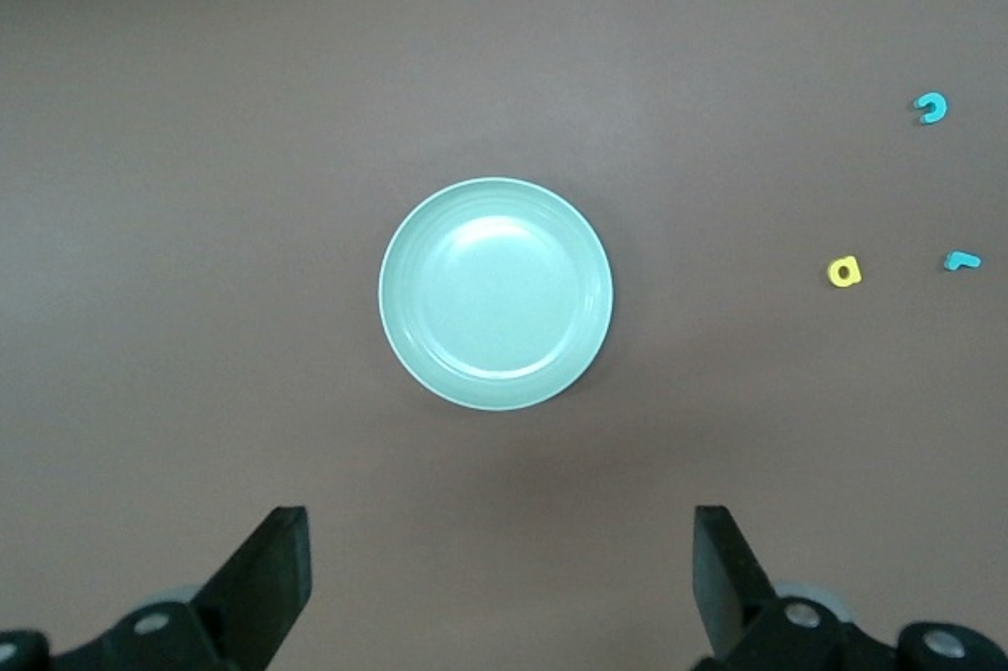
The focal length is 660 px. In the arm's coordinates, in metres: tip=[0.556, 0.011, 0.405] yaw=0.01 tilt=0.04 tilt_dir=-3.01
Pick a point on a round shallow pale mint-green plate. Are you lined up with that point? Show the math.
Round shallow pale mint-green plate: at (496, 290)
Going straight down, the gripper lands at: (553, 301)
Error right in the picture ≈ -0.049 m
Error up in the picture ≈ 0.010 m
Picture right, in the arm's axes = (cos(yaw), sin(yaw)) = (cos(0.01), sin(0.01)) = (1.000, 0.010)
Picture up, in the arm's axes = (-sin(yaw), cos(yaw)) = (-0.010, 1.000)
Move = error right × picture right + error up × picture up = -0.049 × (1.000, 0.010) + 0.010 × (-0.010, 1.000) = (-0.049, 0.010) m
Goal = tip + move = (0.556, 0.011) + (-0.049, 0.010) = (0.507, 0.021) m
Distance to move = √((-0.049)² + 0.010²) = 0.050 m
Lined up (within 0.02 m)? 0.050 ≥ 0.02, so no
